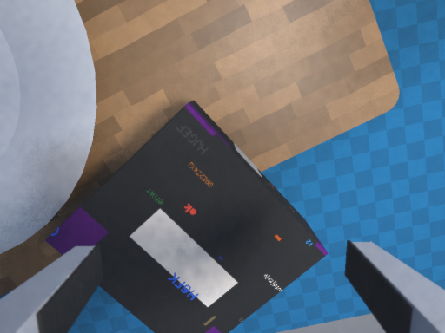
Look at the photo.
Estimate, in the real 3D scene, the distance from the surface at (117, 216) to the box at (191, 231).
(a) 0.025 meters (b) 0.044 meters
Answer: b
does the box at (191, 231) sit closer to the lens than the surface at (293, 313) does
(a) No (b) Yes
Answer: b
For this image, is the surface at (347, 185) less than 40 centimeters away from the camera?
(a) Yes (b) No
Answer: a
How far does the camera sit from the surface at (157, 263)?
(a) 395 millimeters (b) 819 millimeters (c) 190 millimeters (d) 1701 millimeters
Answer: c
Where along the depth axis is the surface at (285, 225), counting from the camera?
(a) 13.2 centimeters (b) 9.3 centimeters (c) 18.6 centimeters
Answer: c
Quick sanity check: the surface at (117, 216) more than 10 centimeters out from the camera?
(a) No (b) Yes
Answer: b
